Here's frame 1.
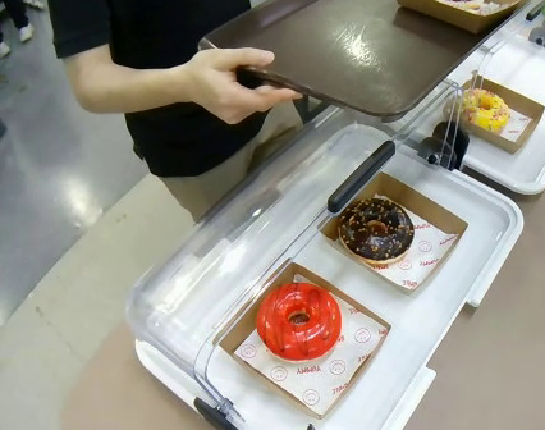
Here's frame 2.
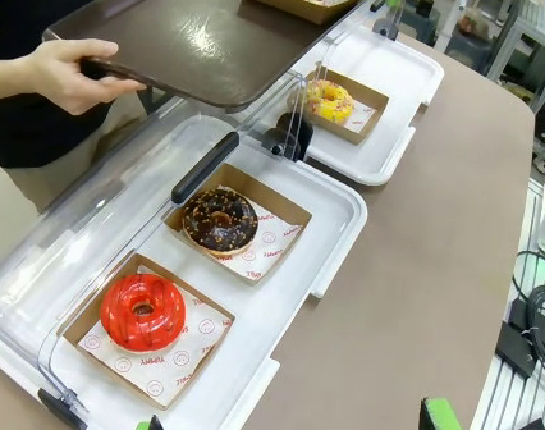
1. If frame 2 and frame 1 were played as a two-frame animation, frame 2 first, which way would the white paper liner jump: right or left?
Right
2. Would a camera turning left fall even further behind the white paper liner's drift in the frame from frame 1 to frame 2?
No
